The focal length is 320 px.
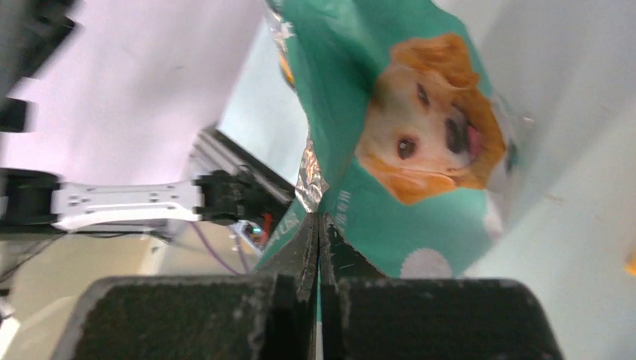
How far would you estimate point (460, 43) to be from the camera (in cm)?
17.4

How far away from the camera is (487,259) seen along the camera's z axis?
0.40 metres

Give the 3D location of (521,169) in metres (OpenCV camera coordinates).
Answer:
(0.244, -0.014, 0.388)

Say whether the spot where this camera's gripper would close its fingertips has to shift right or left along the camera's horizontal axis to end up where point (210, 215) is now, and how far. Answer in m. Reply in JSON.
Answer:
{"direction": "left", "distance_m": 0.179}

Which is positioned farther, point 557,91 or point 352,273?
point 557,91

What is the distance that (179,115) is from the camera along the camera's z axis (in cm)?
78.0

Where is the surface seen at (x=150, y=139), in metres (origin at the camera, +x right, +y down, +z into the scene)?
(-0.404, -0.099, 0.761)

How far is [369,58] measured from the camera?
161 millimetres

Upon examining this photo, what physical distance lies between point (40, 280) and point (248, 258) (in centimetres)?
55.7

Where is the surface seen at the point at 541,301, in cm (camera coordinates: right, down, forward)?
(25.0, 13.5, 36.1)

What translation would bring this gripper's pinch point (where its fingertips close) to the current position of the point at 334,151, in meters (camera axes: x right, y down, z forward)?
(0.007, -0.031, 0.001)

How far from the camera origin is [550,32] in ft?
1.28

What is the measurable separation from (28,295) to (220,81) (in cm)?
70.3

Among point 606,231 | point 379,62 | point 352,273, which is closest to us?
point 352,273

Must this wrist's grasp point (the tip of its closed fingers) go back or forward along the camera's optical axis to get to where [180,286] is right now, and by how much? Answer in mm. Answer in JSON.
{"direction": "back", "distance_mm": 116}

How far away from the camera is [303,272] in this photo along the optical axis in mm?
80

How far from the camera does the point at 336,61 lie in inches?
6.18

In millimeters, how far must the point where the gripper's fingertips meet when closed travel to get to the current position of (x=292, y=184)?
470

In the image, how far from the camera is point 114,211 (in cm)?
47.4

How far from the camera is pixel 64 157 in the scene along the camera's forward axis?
0.66 metres

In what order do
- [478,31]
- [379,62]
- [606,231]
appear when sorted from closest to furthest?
[379,62] → [606,231] → [478,31]

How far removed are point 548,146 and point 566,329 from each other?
0.20m

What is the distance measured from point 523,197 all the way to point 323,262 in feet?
1.25

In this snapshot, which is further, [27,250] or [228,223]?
[27,250]

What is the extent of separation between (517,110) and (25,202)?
65.5 centimetres

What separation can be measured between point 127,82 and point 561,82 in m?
0.76

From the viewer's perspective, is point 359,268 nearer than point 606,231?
Yes
